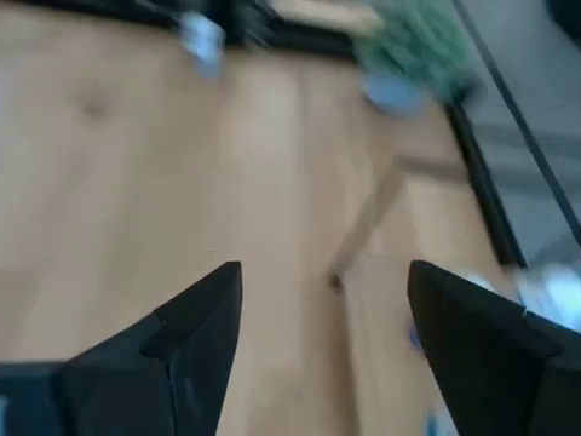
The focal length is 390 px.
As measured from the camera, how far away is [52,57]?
0.507 metres

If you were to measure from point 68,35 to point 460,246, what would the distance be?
58.5 cm

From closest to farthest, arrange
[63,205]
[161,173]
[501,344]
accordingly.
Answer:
[501,344], [63,205], [161,173]

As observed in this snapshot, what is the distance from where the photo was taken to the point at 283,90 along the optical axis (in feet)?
1.844

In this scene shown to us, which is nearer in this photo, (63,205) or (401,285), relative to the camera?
(401,285)

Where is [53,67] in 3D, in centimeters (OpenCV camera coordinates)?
(-30.1, -19.2, 49.8)

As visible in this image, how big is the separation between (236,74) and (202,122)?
0.372 feet

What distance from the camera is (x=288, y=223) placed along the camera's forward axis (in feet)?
1.415

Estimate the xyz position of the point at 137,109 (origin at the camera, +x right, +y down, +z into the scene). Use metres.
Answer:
(-0.189, -0.134, 0.484)

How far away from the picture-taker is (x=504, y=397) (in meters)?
0.068

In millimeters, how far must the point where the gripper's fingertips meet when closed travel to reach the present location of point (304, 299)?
280

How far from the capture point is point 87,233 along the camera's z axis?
1.244 ft

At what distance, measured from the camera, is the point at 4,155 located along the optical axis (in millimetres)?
410

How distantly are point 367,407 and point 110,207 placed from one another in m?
0.303

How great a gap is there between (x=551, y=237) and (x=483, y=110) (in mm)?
855

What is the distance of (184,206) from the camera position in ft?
1.371

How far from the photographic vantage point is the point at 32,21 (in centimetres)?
54.0

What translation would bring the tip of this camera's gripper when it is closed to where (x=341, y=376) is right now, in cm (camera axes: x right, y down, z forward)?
(3.5, 12.2, 23.9)

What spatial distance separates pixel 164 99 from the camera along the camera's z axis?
50.3cm

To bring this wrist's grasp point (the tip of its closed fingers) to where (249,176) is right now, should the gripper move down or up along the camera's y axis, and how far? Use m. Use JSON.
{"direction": "up", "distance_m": 0.067}

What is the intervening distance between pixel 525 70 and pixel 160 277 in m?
2.961

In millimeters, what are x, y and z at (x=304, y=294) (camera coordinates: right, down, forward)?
(14, 75, 386)

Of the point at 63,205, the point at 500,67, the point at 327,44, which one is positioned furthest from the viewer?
the point at 500,67

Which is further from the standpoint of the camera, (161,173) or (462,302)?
(161,173)

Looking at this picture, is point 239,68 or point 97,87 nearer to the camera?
point 97,87

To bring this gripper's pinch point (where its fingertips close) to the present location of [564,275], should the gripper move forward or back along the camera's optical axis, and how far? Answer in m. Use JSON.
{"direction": "forward", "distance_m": 0.185}

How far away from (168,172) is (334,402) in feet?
0.952
